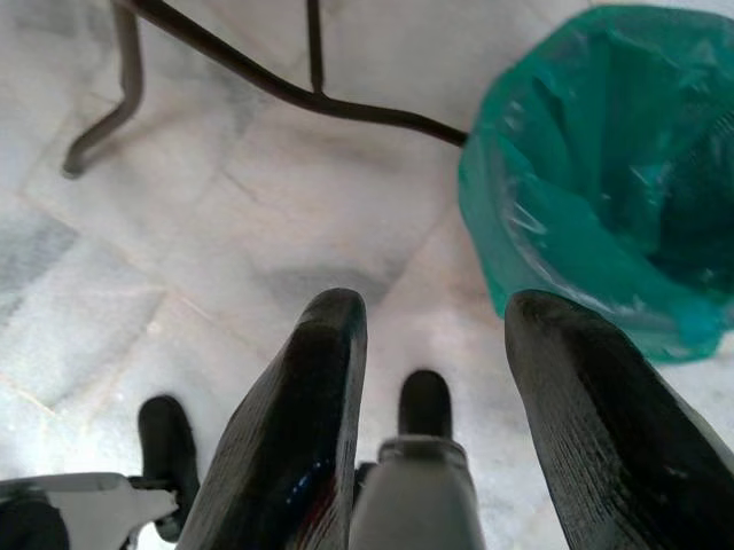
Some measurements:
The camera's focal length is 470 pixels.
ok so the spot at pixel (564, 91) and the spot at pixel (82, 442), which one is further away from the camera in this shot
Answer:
the spot at pixel (82, 442)
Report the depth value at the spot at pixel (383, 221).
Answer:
26.3 in
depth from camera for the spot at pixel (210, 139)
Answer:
28.2 in
